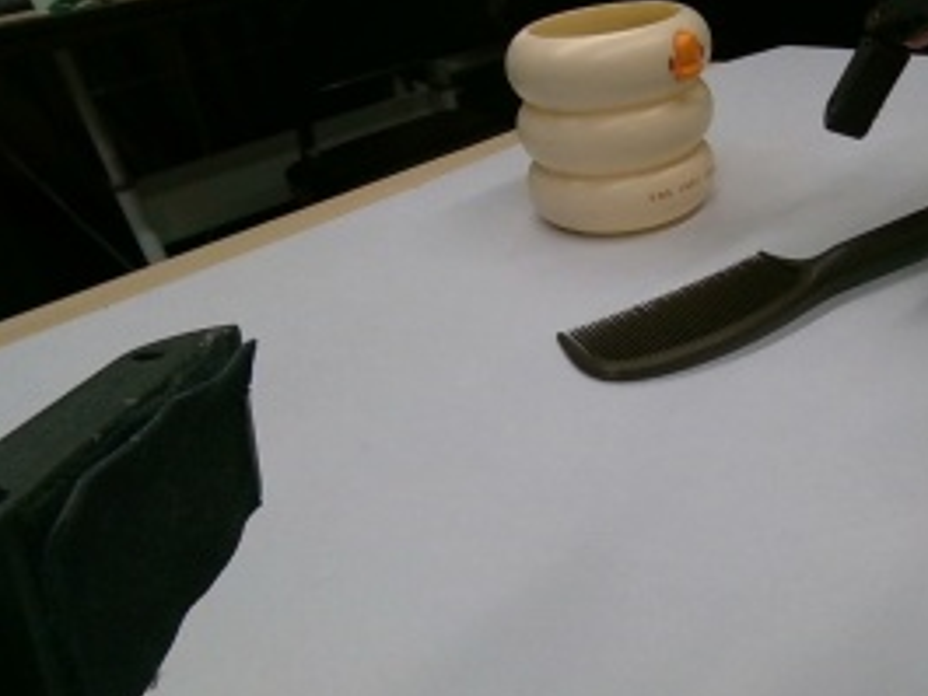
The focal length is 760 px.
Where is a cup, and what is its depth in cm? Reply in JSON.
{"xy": [604, 64], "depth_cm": 34.7}
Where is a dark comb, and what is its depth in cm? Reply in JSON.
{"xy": [712, 316], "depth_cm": 31.0}
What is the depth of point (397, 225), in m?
0.457
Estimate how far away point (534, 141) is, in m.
0.386
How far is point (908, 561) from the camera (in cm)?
20.4
